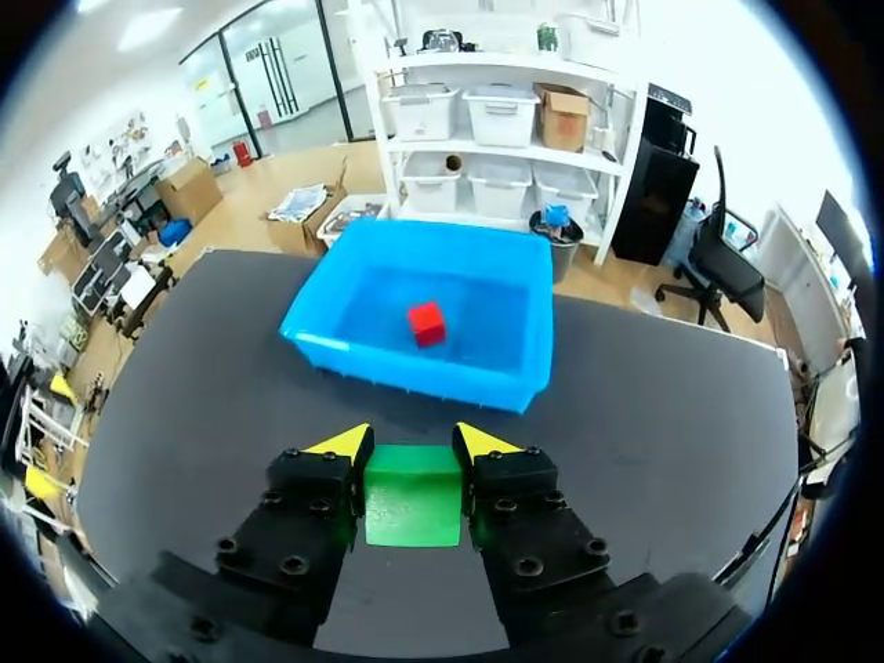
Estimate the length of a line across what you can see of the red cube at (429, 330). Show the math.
Real size ≈ 3.7 cm
Opposite edges: (421, 306), (434, 343)
Apparent size = √((434 - 421)² + (343 - 306)²) = 39 px
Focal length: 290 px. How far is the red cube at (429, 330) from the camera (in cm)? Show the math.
Depth = focal length × real size / apparent size = 290 × 3.7 / 39 = 27.5 cm
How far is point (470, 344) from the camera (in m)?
0.286
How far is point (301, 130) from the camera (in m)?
2.816
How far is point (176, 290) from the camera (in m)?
0.407
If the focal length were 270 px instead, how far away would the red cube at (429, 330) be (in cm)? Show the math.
Depth = focal length × real size / apparent size = 270 × 3.7 / 39 = 25.6 cm
